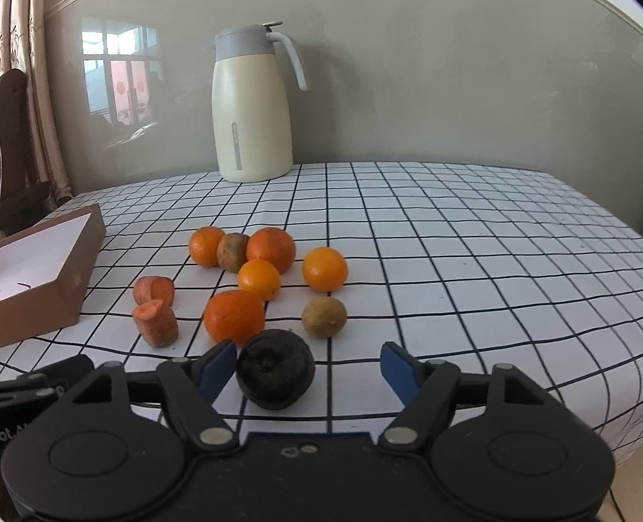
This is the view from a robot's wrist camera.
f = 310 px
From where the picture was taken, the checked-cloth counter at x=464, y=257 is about 26.9 centimetres away.
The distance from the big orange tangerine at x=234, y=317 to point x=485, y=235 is 26.2 centimetres.
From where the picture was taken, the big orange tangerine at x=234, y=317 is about 18.1 centimetres away.
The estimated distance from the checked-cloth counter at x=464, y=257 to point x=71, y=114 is 87.8 centimetres.
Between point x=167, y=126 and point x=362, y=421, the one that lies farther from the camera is point x=167, y=126.
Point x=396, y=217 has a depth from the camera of 35.0 centimetres.
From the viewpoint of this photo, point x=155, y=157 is 60.5 centimetres away.
